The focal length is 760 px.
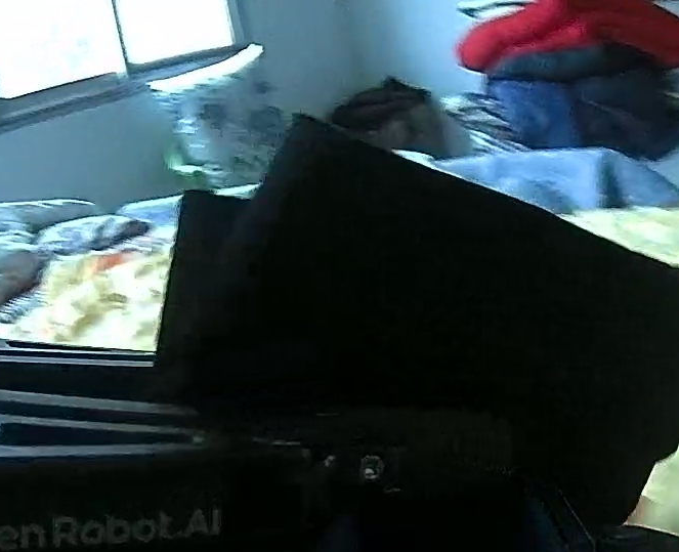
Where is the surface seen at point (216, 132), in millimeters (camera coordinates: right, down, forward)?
(-430, -493, 2595)

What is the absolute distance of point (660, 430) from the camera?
0.425ft

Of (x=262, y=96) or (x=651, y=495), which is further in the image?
(x=262, y=96)

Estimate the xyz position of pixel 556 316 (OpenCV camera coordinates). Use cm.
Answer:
(3.5, 0.6, 12.0)

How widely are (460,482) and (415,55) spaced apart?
3.173 metres

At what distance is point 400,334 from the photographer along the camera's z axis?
11.8 cm

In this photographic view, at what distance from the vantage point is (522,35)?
197.4cm

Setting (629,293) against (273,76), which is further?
(273,76)

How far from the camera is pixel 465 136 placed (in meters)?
3.081

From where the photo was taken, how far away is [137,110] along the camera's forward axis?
2.663 meters

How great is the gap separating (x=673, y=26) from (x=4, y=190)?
2106mm

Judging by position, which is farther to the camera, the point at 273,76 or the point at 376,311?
the point at 273,76

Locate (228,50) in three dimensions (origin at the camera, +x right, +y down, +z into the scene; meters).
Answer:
(-0.455, -0.895, 2.949)

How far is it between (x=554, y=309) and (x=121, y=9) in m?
2.867

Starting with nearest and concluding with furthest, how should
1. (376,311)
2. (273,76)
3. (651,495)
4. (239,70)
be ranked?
(376,311) < (651,495) < (239,70) < (273,76)

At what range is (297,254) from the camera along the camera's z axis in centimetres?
11.4

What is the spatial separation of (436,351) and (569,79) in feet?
6.292

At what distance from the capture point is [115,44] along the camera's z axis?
264.6cm

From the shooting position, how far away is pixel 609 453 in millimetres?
129

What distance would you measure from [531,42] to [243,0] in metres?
1.444

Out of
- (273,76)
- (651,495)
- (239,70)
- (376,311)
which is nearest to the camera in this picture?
(376,311)

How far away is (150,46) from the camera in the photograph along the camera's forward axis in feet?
8.998

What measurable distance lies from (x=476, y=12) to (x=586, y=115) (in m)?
0.739
